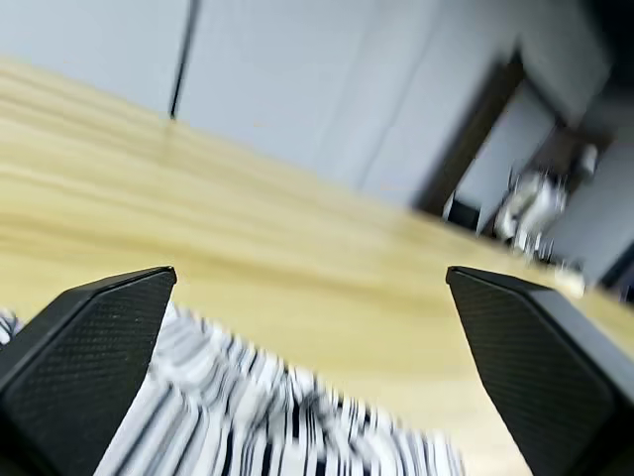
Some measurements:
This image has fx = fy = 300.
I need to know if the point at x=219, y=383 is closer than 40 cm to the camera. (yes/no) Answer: yes
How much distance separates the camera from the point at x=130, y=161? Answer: 36.6 cm
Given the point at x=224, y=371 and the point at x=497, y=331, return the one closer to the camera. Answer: the point at x=497, y=331
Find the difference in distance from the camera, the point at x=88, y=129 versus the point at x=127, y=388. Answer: 32.7 cm
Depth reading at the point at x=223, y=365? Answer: 17.6 cm
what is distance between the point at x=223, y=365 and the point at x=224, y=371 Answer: 0.4 cm
